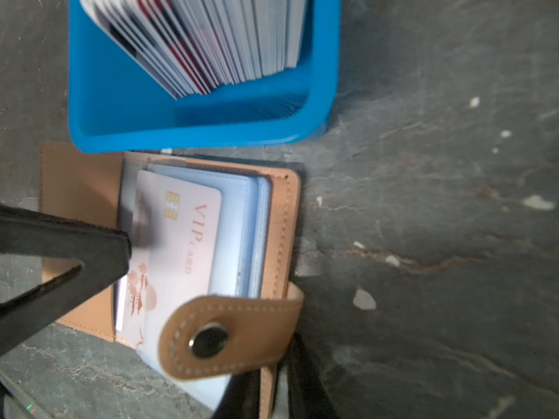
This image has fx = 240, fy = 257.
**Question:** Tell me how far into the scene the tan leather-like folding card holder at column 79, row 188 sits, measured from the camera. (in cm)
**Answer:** 13.1cm

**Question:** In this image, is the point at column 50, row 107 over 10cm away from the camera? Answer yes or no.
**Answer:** Yes

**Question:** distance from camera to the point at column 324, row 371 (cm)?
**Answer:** 9.3cm

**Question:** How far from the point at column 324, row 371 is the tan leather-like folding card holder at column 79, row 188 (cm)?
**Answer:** 15.4cm

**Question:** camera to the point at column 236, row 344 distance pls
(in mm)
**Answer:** 68mm

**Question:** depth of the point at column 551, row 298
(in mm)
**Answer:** 66mm

